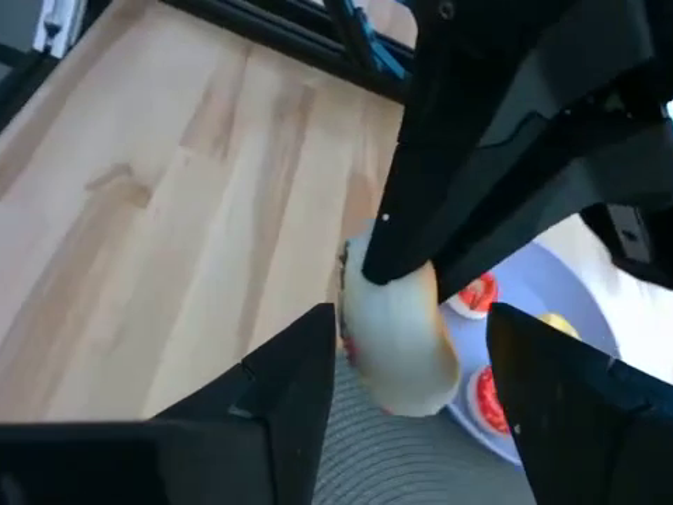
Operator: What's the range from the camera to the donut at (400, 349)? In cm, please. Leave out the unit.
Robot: 10.4
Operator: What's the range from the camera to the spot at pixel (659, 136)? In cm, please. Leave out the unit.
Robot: 10.5
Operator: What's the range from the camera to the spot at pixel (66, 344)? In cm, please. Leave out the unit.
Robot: 26.2
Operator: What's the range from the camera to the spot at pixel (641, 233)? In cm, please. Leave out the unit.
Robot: 13.6
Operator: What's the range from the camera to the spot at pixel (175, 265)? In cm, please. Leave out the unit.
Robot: 30.4
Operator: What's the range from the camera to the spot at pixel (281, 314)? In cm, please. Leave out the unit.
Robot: 31.1
